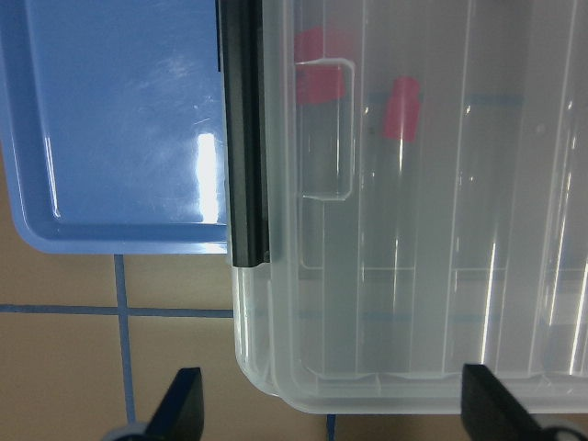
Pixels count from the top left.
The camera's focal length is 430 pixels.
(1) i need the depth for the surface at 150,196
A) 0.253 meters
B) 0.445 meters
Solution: B)
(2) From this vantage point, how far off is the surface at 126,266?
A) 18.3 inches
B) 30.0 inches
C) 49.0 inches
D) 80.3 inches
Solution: A)
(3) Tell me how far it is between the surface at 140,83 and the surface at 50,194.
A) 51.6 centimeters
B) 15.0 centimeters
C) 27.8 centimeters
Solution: B)
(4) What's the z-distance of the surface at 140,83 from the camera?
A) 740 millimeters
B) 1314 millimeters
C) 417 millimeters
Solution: C)
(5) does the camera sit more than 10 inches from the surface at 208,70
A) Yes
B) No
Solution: A)
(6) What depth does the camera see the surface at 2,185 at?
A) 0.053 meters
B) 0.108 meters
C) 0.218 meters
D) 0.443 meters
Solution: D)
